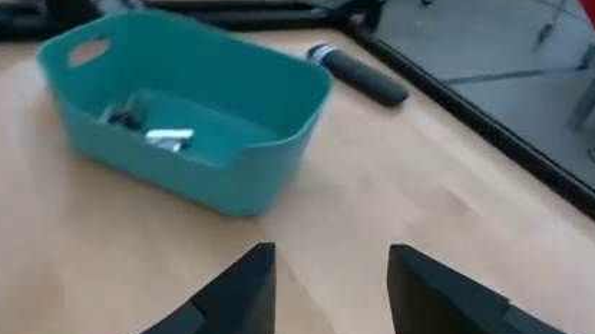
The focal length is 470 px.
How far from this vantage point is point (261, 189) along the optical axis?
1.088 feet

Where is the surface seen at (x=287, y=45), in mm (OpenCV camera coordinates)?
(-14, -166, 636)

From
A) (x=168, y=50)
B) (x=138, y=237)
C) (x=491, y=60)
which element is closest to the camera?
(x=138, y=237)

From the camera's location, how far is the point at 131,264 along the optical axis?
298mm

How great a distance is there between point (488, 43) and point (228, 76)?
3.538 metres

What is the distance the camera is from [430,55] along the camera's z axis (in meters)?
3.144

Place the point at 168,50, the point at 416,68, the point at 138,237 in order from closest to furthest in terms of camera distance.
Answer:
the point at 138,237 < the point at 168,50 < the point at 416,68

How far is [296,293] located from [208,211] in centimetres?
9.4

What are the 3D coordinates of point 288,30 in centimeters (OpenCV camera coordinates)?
(-1.3, -19.7, 67.8)

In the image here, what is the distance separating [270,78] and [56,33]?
26.7 centimetres

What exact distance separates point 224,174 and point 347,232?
111 mm

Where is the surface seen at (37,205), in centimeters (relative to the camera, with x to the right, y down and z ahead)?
(-18.2, 2.7, 32.0)

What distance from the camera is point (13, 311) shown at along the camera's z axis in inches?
10.06

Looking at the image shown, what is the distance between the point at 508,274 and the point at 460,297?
0.320 m

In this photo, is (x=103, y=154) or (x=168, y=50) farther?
(x=168, y=50)

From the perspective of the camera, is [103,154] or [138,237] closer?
[138,237]

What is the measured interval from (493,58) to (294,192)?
10.906ft

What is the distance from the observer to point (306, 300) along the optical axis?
302 mm

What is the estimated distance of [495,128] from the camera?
51.7cm

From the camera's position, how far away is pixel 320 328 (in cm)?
28.7

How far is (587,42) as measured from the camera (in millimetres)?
3768

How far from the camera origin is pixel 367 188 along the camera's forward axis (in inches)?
16.17
